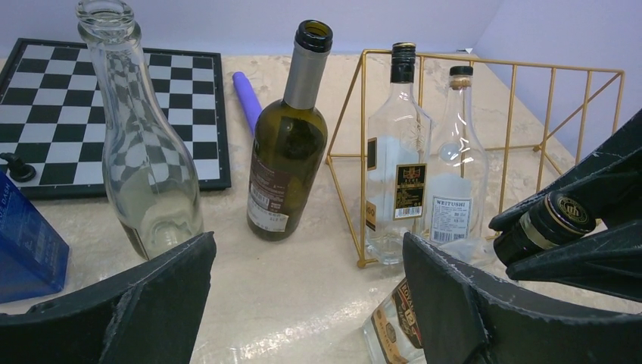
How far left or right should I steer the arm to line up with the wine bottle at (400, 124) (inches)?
Right by 3.8 inches

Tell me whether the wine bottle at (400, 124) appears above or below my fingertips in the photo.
Above

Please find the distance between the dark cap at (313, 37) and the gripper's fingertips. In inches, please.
6.2 inches

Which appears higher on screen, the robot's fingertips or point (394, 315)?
The robot's fingertips

